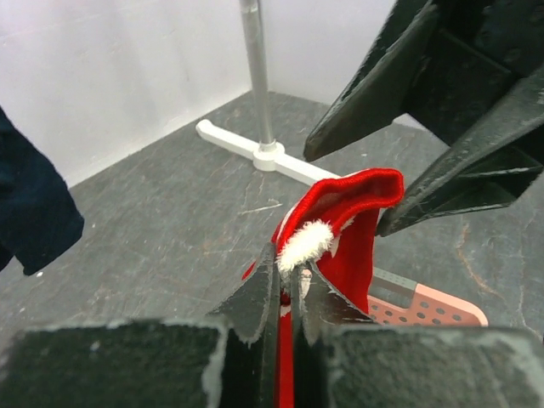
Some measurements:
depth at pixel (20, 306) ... 18.1 in
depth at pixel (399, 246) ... 19.3 in
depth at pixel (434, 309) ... 13.1 in
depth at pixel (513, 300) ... 16.2 in
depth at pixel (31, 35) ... 22.0 in
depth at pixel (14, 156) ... 11.2 in
